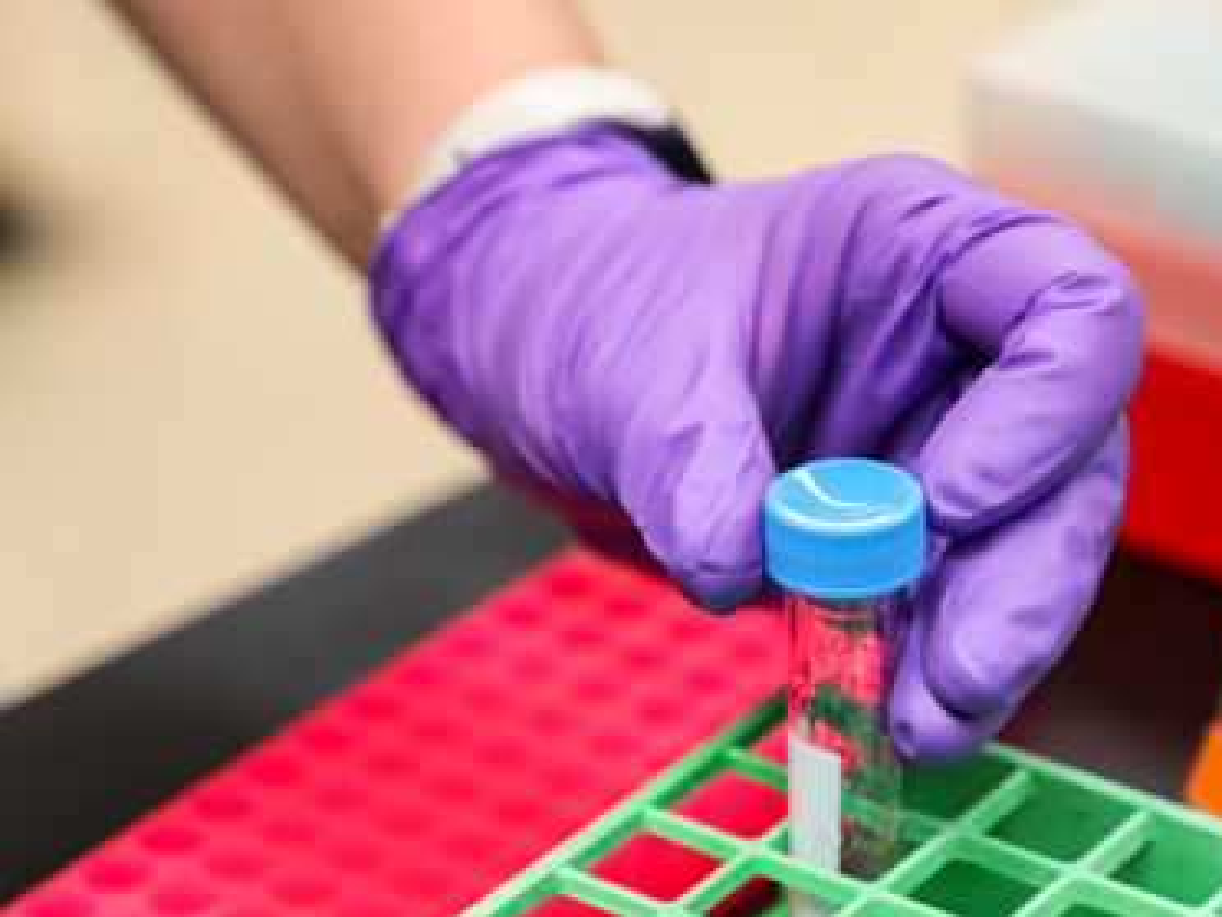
- Please report the distance between the lens and the purple nitrile glove located at [786, 373]. Give it in inches.
- 24.5 in.
- Measure the straight-line distance from the blue screw cap located at [845, 530] to the purple nitrile glove located at [786, 373]. Give it in inches.
- 4.5 in.
- In terms of depth, which comes first from the camera: the point at [1177, 369] or the plastic test tube located at [845, 685]?
- The plastic test tube located at [845, 685].
- Give me the range from the camera to the point at [353, 875]. Give it in inches.
- 25.3 in.
- What's the distance from my viewpoint to the blue screw cap located at [845, 530] in inches?
- 20.3 in.
- Distance between the plastic test tube located at [845, 685] and the point at [1177, 369] please
Give it in inches.
- 8.6 in.
